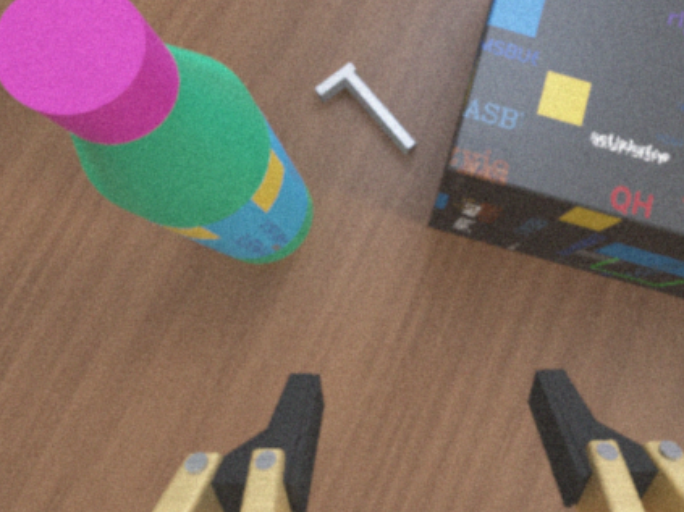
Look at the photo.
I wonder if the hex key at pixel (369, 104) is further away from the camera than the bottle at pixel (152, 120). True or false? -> true
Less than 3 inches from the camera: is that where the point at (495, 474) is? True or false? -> false
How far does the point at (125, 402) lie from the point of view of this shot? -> 8.0 inches
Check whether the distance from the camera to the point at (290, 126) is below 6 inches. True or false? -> false
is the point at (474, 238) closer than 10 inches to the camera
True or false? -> true
